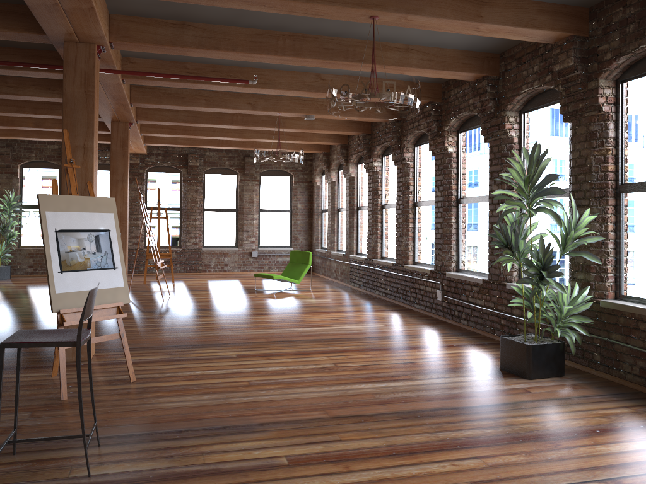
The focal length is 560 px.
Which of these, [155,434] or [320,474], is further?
[155,434]

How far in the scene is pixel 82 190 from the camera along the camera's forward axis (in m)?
5.39

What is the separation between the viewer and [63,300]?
14.3 feet

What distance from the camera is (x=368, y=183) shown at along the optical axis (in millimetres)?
11140

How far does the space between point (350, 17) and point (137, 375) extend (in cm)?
362

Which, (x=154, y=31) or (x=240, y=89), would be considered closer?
(x=154, y=31)

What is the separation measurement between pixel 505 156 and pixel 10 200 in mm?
11973

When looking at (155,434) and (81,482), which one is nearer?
(81,482)

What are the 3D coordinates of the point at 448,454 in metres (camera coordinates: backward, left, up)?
(-3.29, -0.74, -1.40)

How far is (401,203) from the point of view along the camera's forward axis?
9.47m

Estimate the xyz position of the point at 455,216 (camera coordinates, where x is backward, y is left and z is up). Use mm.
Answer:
(-7927, -1884, -4)

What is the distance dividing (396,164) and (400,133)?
561mm

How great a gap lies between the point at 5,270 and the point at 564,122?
12.3 metres

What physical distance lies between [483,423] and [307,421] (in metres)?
1.20

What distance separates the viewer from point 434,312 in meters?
8.24

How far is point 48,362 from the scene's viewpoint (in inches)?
209

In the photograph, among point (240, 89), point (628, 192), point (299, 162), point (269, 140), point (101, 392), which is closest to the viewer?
point (101, 392)

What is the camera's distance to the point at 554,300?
16.5ft

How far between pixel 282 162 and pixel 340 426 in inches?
242

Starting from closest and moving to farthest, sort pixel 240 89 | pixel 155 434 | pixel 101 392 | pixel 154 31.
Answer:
pixel 155 434 → pixel 101 392 → pixel 154 31 → pixel 240 89

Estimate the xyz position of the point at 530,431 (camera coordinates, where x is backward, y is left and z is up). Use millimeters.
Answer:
(-3668, -1360, -1414)

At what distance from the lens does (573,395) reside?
4.46 m

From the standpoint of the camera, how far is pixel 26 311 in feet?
27.2
